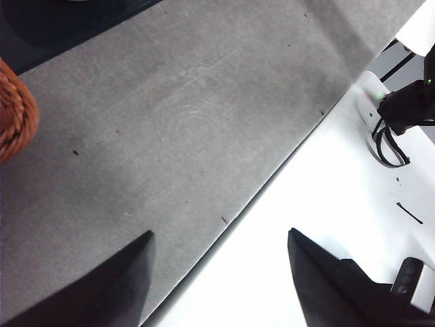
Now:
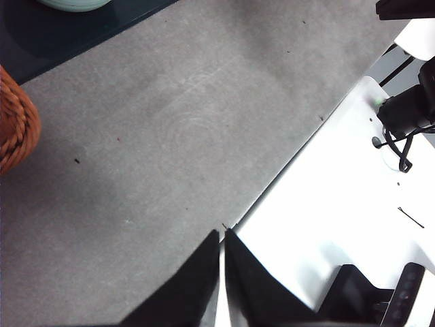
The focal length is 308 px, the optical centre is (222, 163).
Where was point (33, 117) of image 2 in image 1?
[31, 107]
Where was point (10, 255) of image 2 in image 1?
[8, 247]
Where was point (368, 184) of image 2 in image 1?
[367, 179]
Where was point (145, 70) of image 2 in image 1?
[144, 62]
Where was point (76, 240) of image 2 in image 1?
[75, 232]
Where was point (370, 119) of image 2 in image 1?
[370, 114]
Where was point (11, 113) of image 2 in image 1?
[8, 103]
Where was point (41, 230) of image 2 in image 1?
[40, 222]
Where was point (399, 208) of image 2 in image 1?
[398, 203]
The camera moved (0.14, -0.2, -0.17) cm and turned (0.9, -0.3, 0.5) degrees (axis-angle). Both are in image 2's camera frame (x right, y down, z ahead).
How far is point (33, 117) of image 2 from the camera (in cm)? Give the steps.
Match in image 1: (31, 107)
Lens distortion: small
With the camera's turn undone = (31, 107) rotated by (-0.9, 0.3, -0.5) degrees = (33, 114)
Parallax in y = 114 - 117 = -3 px, too small to triangulate
Depth by eye ≈ 22.3 cm
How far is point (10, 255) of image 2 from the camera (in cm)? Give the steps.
Match in image 1: (8, 247)
Lens distortion: small
With the camera's turn undone = (8, 247) rotated by (-0.9, 0.3, -0.5) degrees = (10, 254)
Parallax in y = 254 - 255 = -1 px, too small to triangulate
Depth by eye ≈ 24.3 cm
